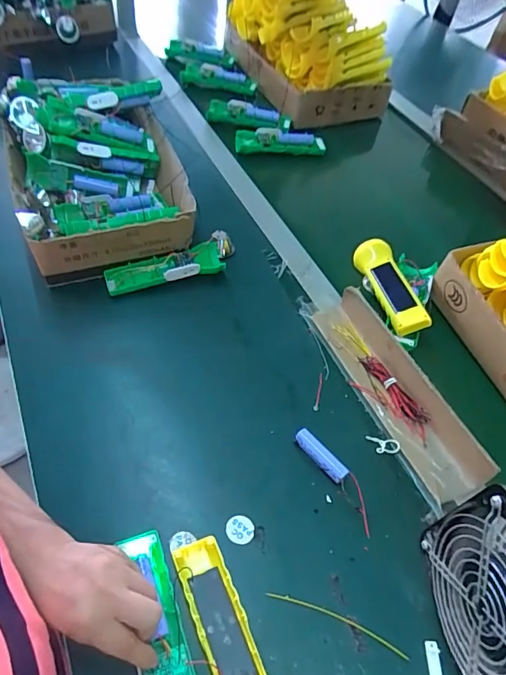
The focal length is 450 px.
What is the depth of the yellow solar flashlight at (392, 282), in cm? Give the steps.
Opposite edges: (364, 241), (416, 332)
Actual size ≈ 14.6 cm
Size in the image = sqrt((416 - 364)^2 + (332 - 241)^2) = 105 px
Depth = focal length * actual size / size in the image = 450 * 14.6 / 105 = 62.6 cm
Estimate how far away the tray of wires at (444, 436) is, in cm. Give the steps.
Opposite edges: (337, 304), (472, 497)
Actual size ≈ 27.2 cm
Size in the image = sqrt((472 - 337)^2 + (497 - 304)^2) = 236 px
Depth = focal length * actual size / size in the image = 450 * 27.2 / 236 = 51.9 cm
